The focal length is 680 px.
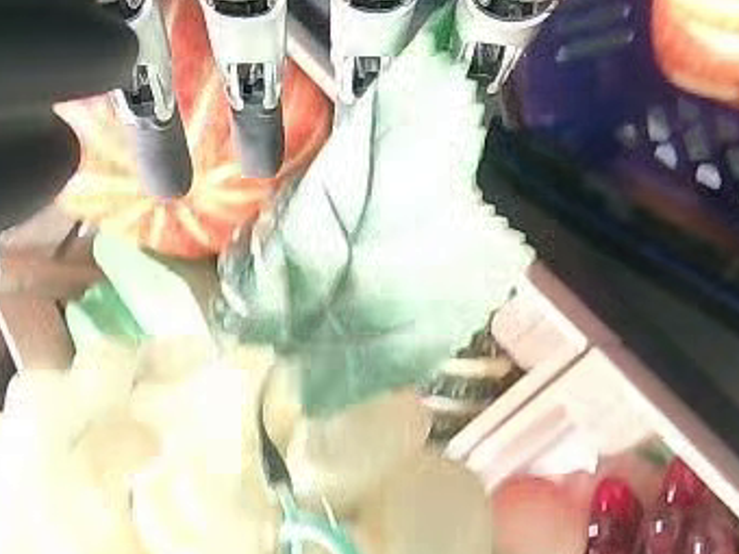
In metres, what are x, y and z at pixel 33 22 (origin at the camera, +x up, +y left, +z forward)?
(0.019, 0.025, 0.050)

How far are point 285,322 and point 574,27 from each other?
14.91 inches

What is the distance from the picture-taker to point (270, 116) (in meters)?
0.166

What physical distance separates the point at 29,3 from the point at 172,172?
0.480 feet

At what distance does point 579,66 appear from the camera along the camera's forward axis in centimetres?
44.5

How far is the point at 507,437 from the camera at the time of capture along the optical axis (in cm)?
36.4

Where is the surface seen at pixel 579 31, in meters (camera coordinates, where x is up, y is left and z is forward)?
(0.146, -0.124, 0.437)

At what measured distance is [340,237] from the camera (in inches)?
5.00

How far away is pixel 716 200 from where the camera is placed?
0.409m

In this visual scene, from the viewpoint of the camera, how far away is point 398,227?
0.416 ft

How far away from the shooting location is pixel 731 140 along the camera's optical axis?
0.427 metres

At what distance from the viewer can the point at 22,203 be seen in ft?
0.195

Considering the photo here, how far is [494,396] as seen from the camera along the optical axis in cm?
38.2

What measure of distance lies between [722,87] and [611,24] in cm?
8.4

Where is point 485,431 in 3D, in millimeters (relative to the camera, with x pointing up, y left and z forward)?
(-84, -63, 374)
